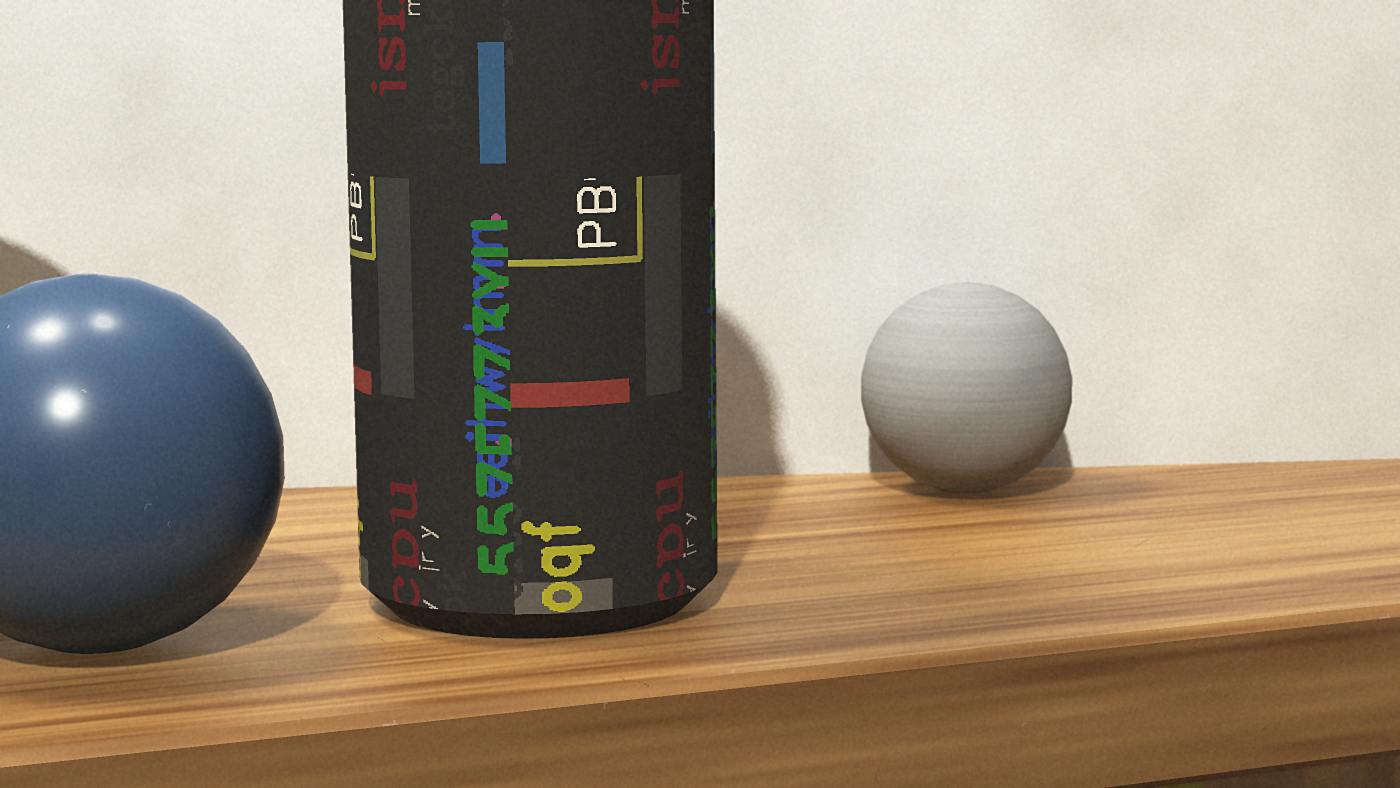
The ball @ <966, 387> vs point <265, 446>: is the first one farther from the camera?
Yes
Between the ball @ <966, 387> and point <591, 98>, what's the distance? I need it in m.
approx 0.15 metres
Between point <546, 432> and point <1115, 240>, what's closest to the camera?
Closer: point <546, 432>
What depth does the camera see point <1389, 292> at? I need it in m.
Maybe 0.60 metres.
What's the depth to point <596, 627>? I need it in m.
About 0.43 metres from the camera.
